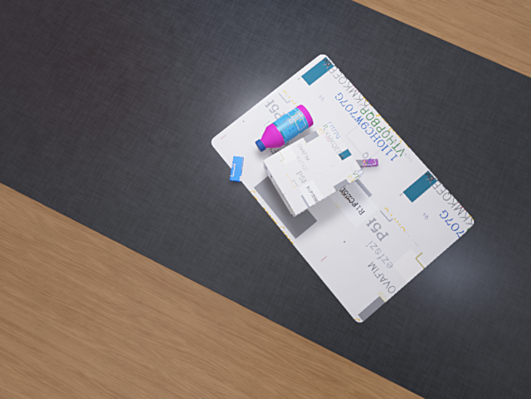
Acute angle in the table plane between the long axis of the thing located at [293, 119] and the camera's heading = 59°
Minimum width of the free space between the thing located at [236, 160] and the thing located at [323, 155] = 5.2 centimeters
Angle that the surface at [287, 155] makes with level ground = 0°
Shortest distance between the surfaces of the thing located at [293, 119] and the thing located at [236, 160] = 4.1 centimeters
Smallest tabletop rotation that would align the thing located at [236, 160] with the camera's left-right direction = 83°
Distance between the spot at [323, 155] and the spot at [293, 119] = 11.5 centimeters
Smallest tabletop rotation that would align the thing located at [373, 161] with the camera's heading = 90°
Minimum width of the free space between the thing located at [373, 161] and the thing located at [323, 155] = 1.6 centimeters
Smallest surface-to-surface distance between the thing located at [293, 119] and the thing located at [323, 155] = 1.8 centimeters
